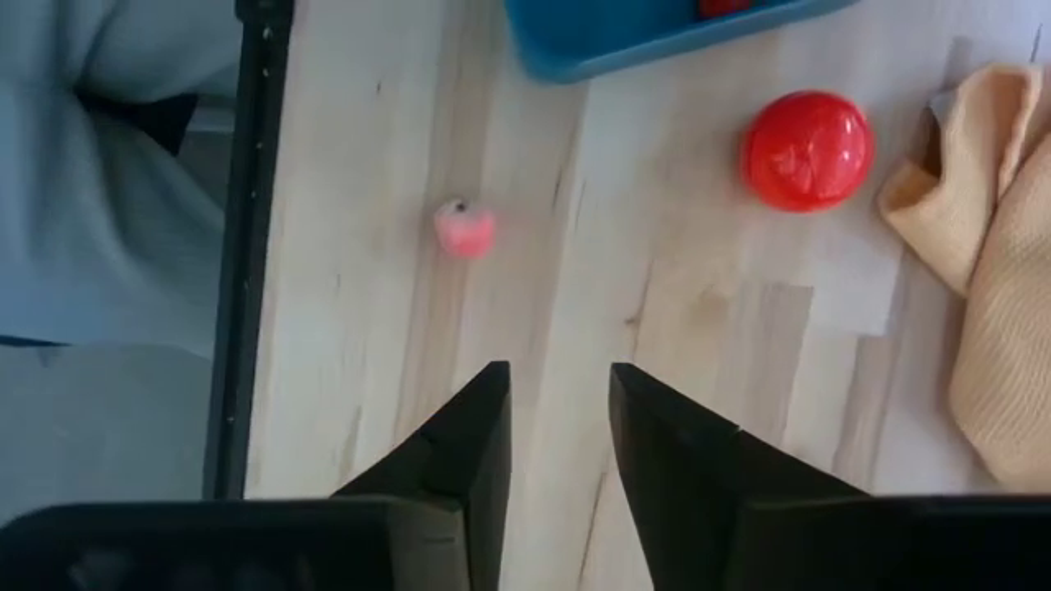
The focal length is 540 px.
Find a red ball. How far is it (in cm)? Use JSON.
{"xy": [808, 150], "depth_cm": 23.0}
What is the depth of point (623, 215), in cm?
26.6
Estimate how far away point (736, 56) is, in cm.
25.9
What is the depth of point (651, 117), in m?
0.26
